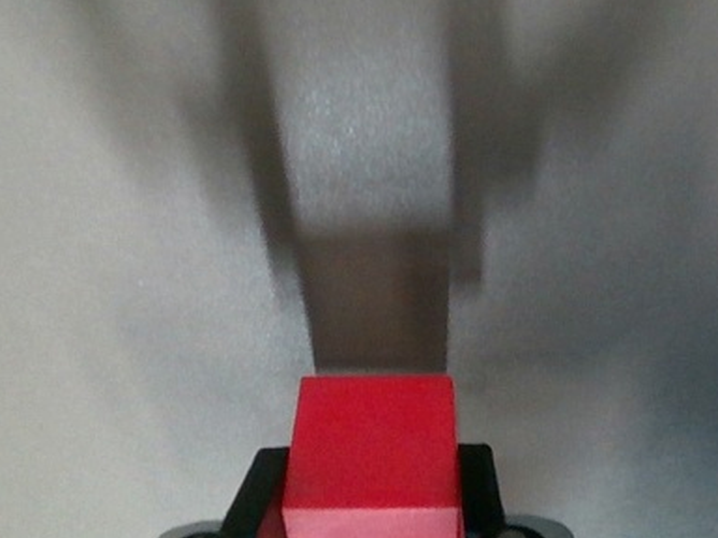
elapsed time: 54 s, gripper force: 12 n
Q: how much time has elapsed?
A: 54 seconds have elapsed.
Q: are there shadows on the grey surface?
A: yes, there are dark shadows on the grey surface.
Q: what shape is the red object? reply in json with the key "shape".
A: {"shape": "cube"}
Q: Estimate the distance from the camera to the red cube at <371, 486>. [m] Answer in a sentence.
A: The camera sees the red cube at <371, 486> at a depth of 0.147 m.
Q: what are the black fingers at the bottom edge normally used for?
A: gripping and holding objects
